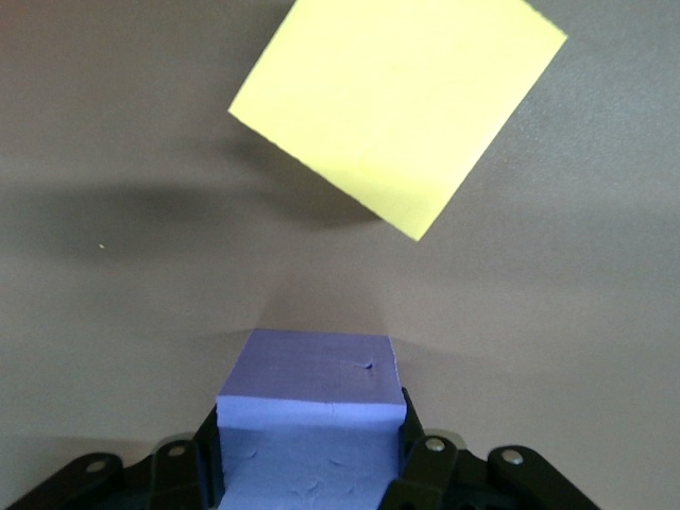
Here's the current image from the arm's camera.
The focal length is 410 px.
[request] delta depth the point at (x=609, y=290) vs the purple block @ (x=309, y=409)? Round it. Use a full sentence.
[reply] The front-to-back separation from the purple block @ (x=309, y=409) back to the point at (x=609, y=290) is 5 centimetres.
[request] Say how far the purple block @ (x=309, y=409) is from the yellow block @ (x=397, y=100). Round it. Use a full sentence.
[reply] From the purple block @ (x=309, y=409) to the yellow block @ (x=397, y=100) it is 9 centimetres.
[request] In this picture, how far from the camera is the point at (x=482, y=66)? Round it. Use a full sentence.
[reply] The depth of the point at (x=482, y=66) is 10 centimetres.
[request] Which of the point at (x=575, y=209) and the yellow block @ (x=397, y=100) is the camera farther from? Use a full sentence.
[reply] For the point at (x=575, y=209) versus the yellow block @ (x=397, y=100), the deeper object is the point at (x=575, y=209).
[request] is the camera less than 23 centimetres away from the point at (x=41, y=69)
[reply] Yes.
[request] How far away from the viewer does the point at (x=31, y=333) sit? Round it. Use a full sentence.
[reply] The range from the camera to the point at (x=31, y=333) is 18 centimetres.
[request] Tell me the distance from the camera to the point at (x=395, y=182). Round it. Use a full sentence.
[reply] The point at (x=395, y=182) has a depth from the camera of 11 centimetres.
